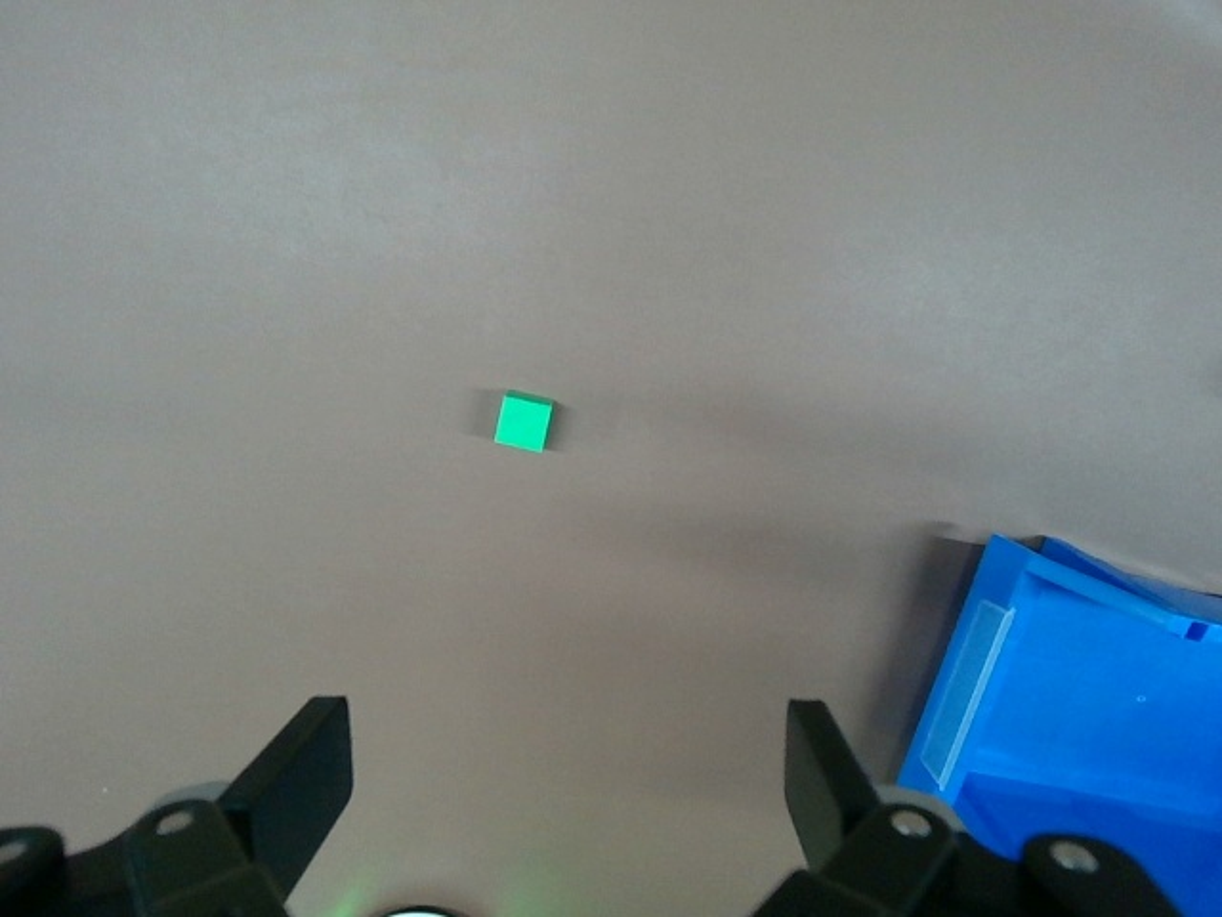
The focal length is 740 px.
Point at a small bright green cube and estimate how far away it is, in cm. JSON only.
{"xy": [524, 421], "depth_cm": 52.8}
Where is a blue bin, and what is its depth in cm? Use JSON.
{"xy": [1072, 721], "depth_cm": 63.5}
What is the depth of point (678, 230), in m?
0.531
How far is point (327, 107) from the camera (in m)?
0.501
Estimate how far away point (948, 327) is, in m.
0.557
